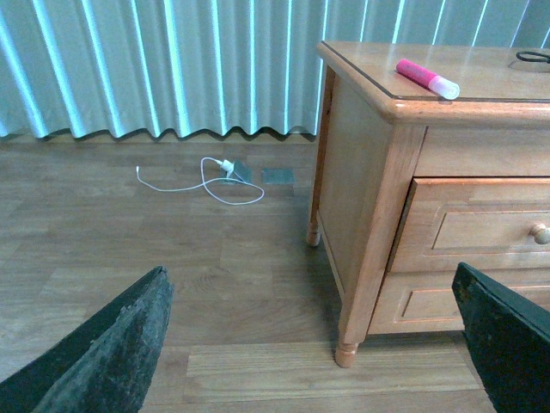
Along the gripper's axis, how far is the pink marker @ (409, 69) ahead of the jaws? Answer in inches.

14.4 inches

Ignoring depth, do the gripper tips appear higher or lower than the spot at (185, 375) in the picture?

Higher

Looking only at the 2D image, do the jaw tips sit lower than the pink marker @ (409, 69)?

Yes

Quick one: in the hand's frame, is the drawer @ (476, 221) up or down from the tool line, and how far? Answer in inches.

Down: 6.5 inches

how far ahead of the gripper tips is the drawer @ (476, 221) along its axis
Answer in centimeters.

30.3 centimeters

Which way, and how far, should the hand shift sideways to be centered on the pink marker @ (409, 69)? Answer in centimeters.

Right: 15.5 centimeters

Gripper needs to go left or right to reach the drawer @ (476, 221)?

Right

